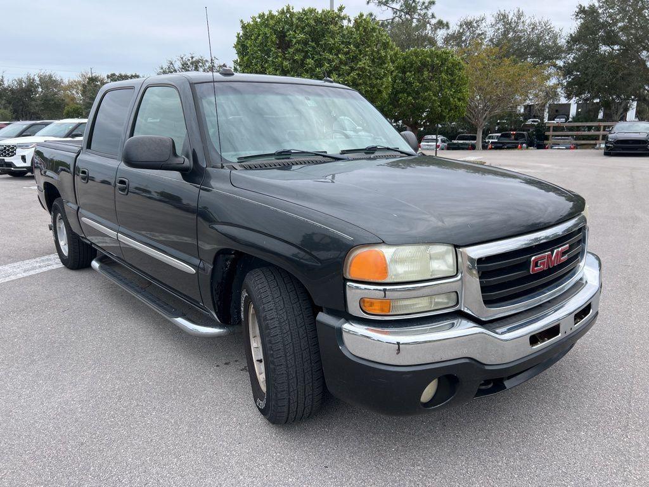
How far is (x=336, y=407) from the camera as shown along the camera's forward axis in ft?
9.24

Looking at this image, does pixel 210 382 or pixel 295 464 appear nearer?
pixel 295 464

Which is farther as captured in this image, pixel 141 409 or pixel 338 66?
pixel 338 66

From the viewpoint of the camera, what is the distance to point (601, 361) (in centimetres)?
326

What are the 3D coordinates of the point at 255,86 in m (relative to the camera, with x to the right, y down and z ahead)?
(-0.45, -1.02, 3.41)

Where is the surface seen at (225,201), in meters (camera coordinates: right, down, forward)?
(-0.51, -0.21, 2.68)

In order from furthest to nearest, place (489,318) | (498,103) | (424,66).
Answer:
(498,103)
(424,66)
(489,318)

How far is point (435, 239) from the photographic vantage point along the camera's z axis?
6.85 feet

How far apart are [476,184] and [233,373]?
6.00 feet

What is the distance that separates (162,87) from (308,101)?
3.26ft

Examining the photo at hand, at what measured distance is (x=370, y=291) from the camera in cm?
204

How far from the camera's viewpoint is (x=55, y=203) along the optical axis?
5320mm

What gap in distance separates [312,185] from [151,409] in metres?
1.51

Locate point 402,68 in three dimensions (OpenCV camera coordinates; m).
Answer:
(3.68, -8.20, 24.53)

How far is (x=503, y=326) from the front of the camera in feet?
7.25

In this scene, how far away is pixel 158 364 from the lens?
11.1 ft

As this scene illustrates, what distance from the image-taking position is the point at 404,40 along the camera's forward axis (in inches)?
1539

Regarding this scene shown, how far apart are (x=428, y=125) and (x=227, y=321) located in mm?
32076

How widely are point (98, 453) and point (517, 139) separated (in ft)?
120

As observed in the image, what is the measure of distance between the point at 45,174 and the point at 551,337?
5.01 m

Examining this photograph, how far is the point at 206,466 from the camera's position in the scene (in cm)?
237

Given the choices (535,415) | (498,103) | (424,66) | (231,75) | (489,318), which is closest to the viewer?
(489,318)

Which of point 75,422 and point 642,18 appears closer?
point 75,422
